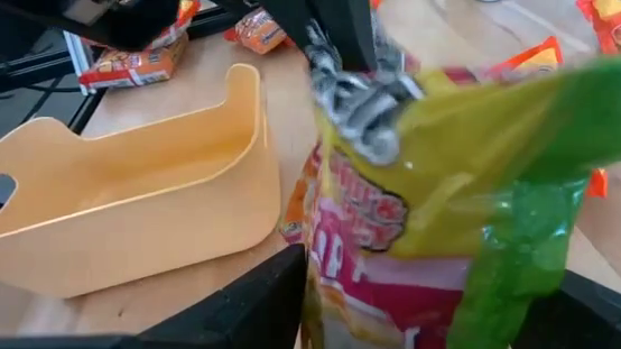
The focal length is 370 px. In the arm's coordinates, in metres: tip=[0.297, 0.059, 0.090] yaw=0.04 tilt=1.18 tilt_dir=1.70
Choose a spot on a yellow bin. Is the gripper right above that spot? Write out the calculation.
Yellow bin: pixel (148, 200)
Where the gripper would land: (392, 263)
Gap right in the image ≈ -0.128 m
Gap up in the image ≈ 0.073 m
Image right, in the arm's axes = (cos(yaw), sin(yaw)) = (cos(0.04), sin(0.04)) = (0.999, 0.040)
Image up, in the arm's axes = (-sin(yaw), cos(yaw)) = (-0.040, 0.999)
Move = gap right · image right + gap up · image up = -0.128 · (0.999, 0.040) + 0.073 · (-0.040, 0.999) = (-0.131, 0.068) m
Goal = tip + move = (0.297, 0.059) + (-0.131, 0.068) = (0.166, 0.127) m
Distance to move = √((-0.131)² + 0.068²) = 0.148 m
Lined up (within 0.02 m)? 0.148 ≥ 0.02, so no
